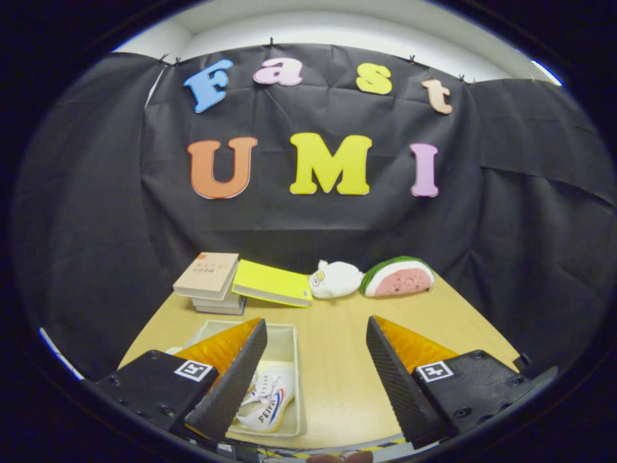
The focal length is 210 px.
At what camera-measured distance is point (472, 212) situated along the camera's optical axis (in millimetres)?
888

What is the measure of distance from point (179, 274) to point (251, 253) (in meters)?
0.414

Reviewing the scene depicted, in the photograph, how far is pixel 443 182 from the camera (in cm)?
86.5

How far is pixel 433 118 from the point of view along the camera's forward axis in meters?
0.757

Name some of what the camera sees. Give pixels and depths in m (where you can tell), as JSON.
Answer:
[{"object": "white shoe", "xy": [270, 400]}, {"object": "light wooden desk", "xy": [340, 366], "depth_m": 0.376}]

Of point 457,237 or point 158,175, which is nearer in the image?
point 158,175

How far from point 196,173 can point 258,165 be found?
0.946 feet

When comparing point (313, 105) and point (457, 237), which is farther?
point (457, 237)

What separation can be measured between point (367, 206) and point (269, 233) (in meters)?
0.453

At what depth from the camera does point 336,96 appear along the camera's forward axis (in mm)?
722

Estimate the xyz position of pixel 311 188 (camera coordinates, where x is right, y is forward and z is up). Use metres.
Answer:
(0.011, 0.849, 0.207)

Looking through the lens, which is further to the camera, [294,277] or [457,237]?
[457,237]

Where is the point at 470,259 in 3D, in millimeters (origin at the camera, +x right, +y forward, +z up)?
(957, 943, -185)

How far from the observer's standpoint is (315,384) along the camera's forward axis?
0.325 metres

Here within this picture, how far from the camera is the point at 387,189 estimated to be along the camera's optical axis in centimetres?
86.3

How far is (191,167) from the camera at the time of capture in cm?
77.8

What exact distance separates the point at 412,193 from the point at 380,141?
314 mm

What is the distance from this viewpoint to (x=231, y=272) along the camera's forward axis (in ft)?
2.089
